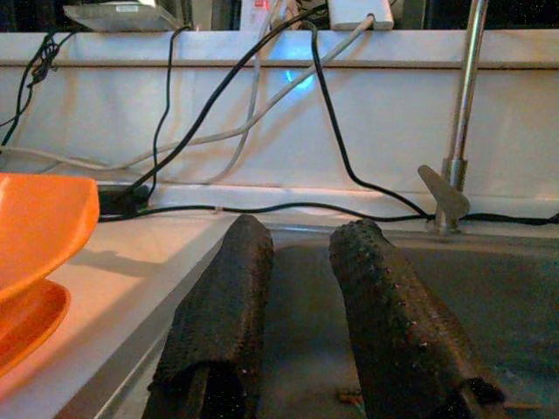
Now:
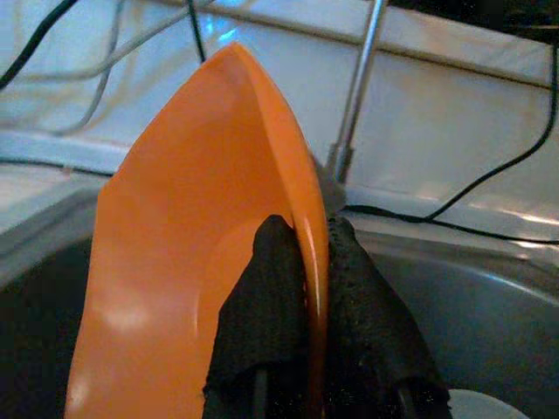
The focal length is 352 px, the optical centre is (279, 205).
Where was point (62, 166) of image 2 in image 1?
[214, 208]
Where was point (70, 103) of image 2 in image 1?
[214, 158]
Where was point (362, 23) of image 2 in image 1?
[461, 49]
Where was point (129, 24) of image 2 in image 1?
[259, 89]
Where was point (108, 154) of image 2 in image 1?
[245, 194]
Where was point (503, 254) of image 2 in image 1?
out of view
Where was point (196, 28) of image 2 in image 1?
[322, 81]
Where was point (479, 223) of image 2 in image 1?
out of view
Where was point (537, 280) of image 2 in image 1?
out of view
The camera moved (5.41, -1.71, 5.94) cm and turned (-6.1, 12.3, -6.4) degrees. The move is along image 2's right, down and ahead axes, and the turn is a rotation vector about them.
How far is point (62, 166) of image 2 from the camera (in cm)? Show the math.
Match in image 1: (214, 208)
Lens distortion: small
Corrected for the turn = (214, 208) rotated by (6.1, -12.3, 6.4) degrees = (133, 157)
Disparity in x = 133 - 62 = 71 px
Pixels from centre = 133 - 279 = -146 px
Depth = (focal length * move right - pixels from centre * move ahead) / disparity = (352 * 5.41 - (-146) * 5.94) / 71 = (1904.32 - (-867.24)) / 71 = 2771.56 / 71 = 39.0 cm
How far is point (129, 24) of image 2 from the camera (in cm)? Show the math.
Match in image 1: (259, 89)
Lens distortion: small
Corrected for the turn = (259, 89) rotated by (6.1, -12.3, 6.4) degrees = (195, 35)
Disparity in x = 195 - 129 = 66 px
Pixels from centre = 195 - 279 = -84 px
Depth = (focal length * move right - pixels from centre * move ahead) / disparity = (352 * 5.41 - (-84) * 5.94) / 66 = (1904.32 - (-498.96)) / 66 = 2403.28 / 66 = 36.4 cm
